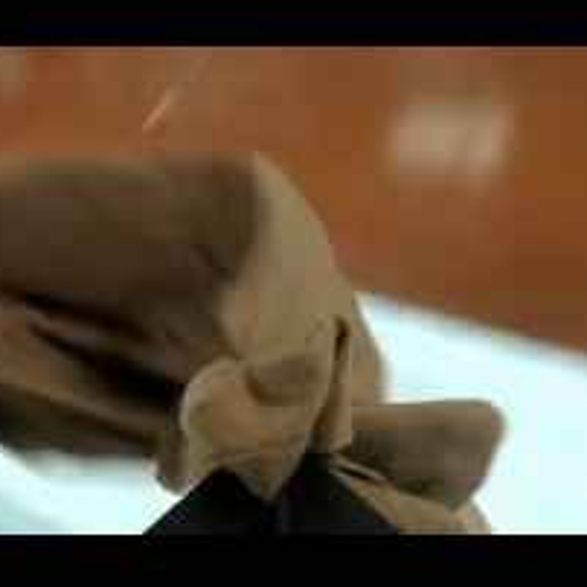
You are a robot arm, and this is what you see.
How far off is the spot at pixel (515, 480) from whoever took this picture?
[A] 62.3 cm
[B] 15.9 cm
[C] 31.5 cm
[A] 62.3 cm

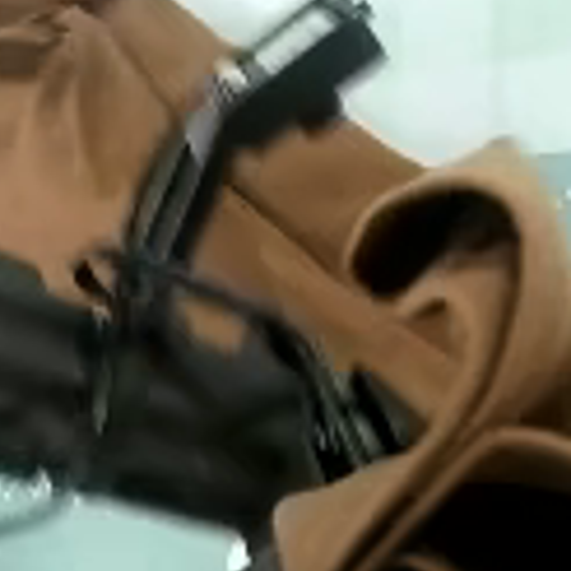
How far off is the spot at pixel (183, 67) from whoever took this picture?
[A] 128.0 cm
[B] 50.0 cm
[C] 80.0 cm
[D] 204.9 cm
[B] 50.0 cm

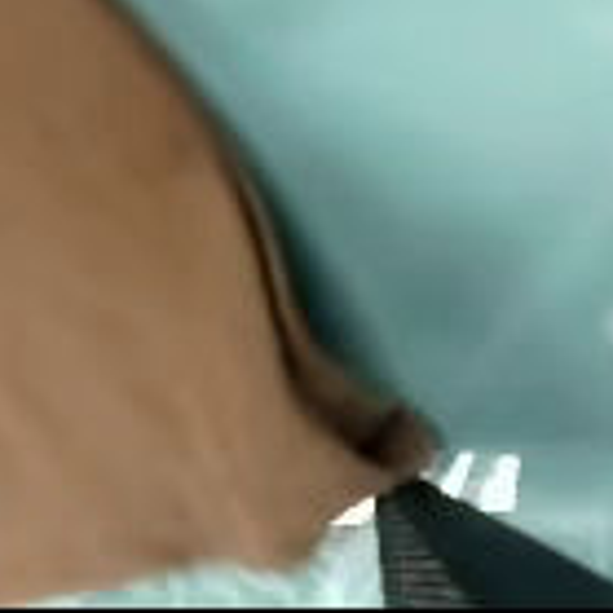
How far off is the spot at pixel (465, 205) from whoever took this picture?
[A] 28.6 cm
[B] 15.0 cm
[B] 15.0 cm

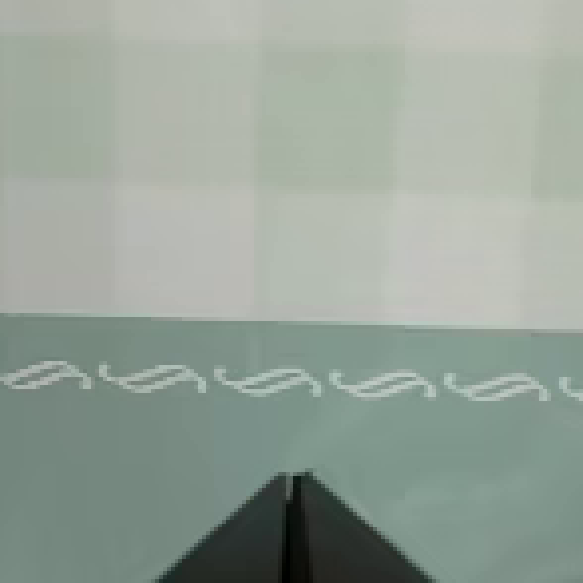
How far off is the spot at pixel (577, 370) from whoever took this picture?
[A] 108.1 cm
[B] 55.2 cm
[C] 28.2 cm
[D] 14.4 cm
[C] 28.2 cm

